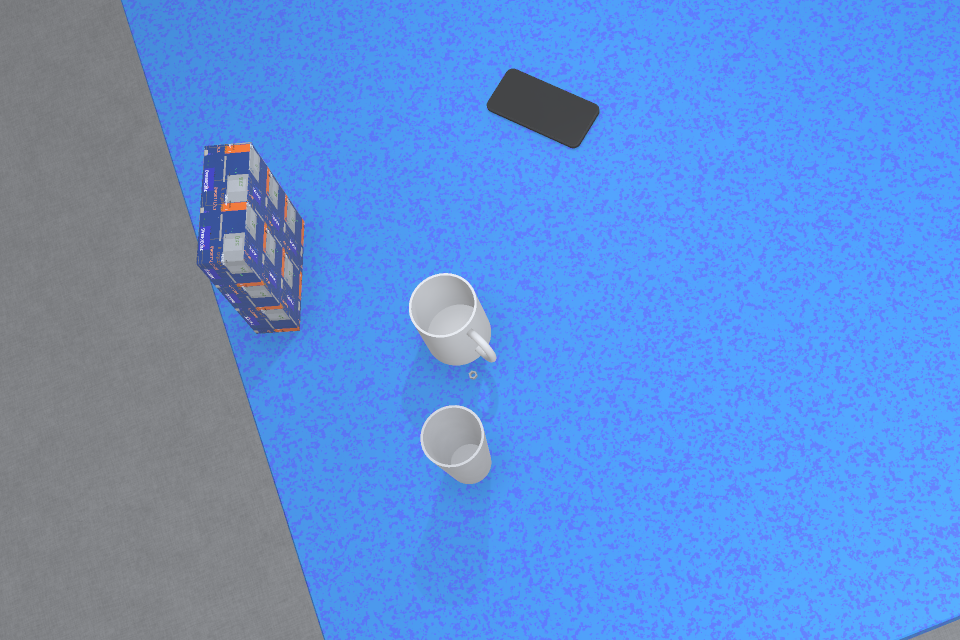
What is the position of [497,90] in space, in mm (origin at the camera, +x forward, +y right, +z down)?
(2202, 23, -308)

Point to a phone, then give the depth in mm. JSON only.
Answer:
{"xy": [543, 108], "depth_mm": 2179}

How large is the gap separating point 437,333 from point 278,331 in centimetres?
21.2

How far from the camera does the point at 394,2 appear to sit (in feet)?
7.523

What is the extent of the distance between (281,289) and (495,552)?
425 mm

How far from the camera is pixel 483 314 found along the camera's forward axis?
6.680ft

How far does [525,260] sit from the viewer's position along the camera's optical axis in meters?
2.112

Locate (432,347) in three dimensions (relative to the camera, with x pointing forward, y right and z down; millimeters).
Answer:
(2035, -59, 34)

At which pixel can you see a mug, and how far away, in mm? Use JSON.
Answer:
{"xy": [448, 314], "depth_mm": 2100}

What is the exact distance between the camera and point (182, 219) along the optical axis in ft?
10.790

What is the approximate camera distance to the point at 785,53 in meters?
2.153

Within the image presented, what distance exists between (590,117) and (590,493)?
0.509 meters

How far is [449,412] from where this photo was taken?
1.946 metres

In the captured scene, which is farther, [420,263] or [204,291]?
[204,291]

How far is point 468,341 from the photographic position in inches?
79.50

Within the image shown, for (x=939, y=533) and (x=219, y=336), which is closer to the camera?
(x=939, y=533)

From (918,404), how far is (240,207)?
83.9 cm

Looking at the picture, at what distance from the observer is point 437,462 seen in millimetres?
1914

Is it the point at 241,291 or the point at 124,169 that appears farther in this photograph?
the point at 124,169
